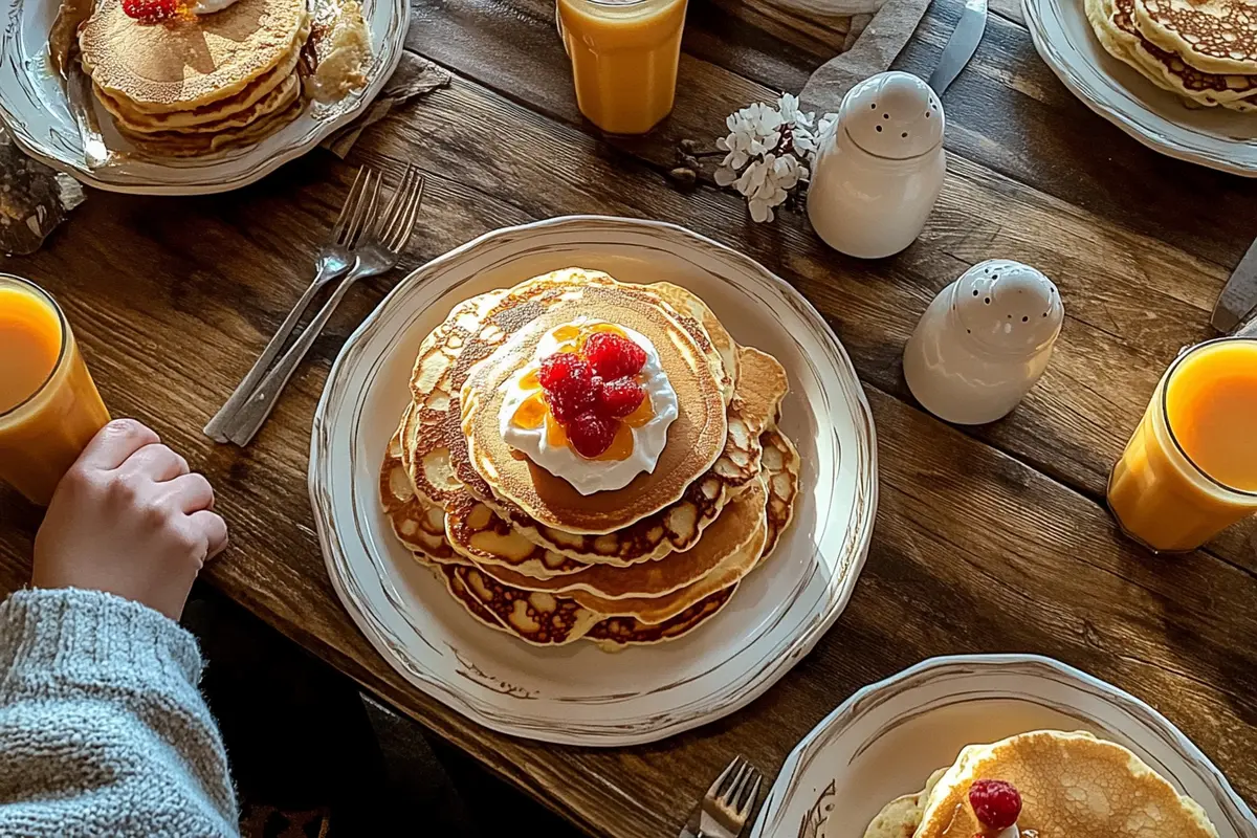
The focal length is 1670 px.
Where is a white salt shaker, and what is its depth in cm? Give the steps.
Pixel: (879, 168)
Edges: (850, 256), (909, 73)
Apparent span = √((909 − 850)² + (256 − 73)²) = 192 px
True span ≈ 9.5 cm
Distance from the camera = focal length × true span ÷ apparent span = 1670 × 9.5 ÷ 192 = 82.6 cm
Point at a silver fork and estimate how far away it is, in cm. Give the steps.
Pixel: (364, 264)
Edges: (233, 440), (421, 176)
Apparent span = √((421 − 233)² + (440 − 176)²) = 324 px
True span ≈ 16.9 cm
Distance from the camera = focal length × true span ÷ apparent span = 1670 × 16.9 ÷ 324 = 87.1 cm
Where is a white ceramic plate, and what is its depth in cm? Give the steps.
Pixel: (580, 668)
Edges: (314, 517), (873, 487)
Apparent span = √((873 − 314)² + (517 − 487)²) = 560 px
True span ≈ 26.5 cm
Distance from the camera = focal length × true span ÷ apparent span = 1670 × 26.5 ÷ 560 = 79.0 cm
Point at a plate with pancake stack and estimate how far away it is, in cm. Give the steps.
Pixel: (592, 478)
Edges: (310, 478), (874, 483)
Apparent span = √((874 − 310)² + (483 − 478)²) = 564 px
True span ≈ 26.4 cm
Distance from the camera = focal length × true span ÷ apparent span = 1670 × 26.4 ÷ 564 = 78.2 cm
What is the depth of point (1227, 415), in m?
0.779
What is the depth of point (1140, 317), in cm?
86.0
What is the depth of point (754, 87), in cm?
93.7
